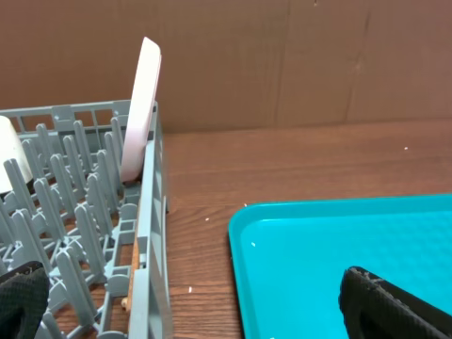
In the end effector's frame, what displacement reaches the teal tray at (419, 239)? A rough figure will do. right: 244 millimetres, down: 141 millimetres, forward: 193 millimetres
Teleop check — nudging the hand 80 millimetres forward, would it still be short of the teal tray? yes
